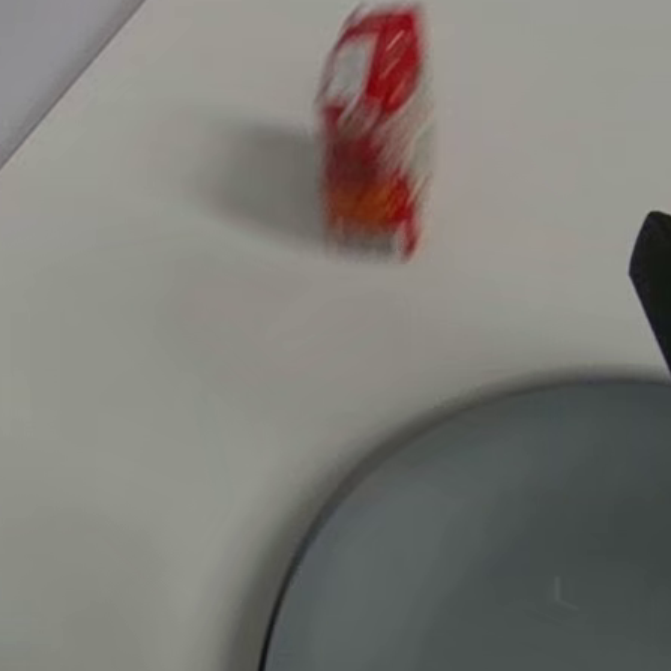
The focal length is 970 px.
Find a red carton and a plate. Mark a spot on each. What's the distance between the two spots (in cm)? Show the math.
Red carton: at (377, 128), depth ~ 33.8 cm
Plate: at (538, 593), depth ~ 30.4 cm
Offset in the image plane ~ 15.9 cm
Depth offset = 33.8 - 30.4 = 3.4 cm
Straight-line distance = sqrt(offset in the image plane**2 + depth offset**2) = sqrt(15.9**2 + 3.4**2) = 16.3 cm
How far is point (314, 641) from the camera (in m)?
0.30
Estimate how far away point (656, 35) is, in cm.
43.3
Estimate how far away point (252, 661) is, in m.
0.31
